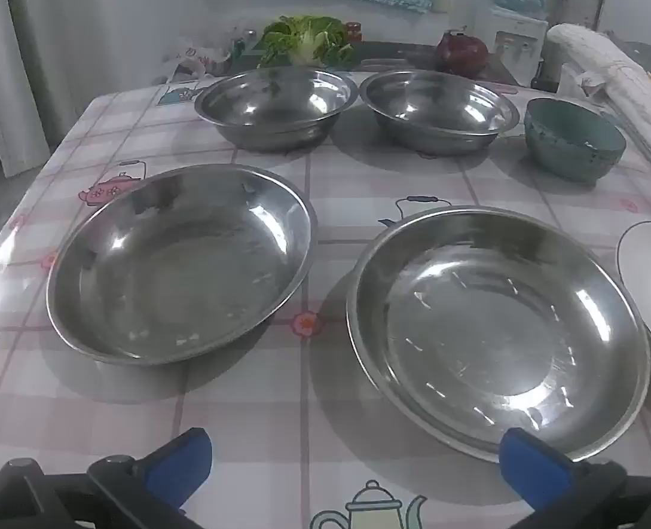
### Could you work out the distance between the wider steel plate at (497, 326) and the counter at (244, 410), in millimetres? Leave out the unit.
171

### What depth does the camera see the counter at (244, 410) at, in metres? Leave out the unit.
0.241

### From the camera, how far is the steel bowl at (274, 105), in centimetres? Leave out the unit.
48.1

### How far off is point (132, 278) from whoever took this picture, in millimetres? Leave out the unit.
316

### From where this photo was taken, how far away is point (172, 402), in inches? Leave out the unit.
9.6

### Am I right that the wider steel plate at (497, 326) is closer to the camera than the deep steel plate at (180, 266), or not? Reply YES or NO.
YES.

